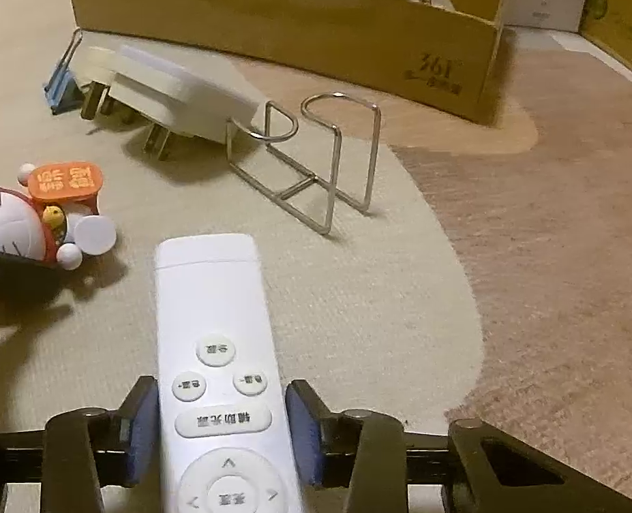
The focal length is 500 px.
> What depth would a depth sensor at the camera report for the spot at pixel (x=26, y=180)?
Somewhere near 178 millimeters.
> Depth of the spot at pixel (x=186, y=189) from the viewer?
Roughly 236 millimeters from the viewpoint.
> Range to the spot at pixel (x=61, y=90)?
273 millimeters from the camera.
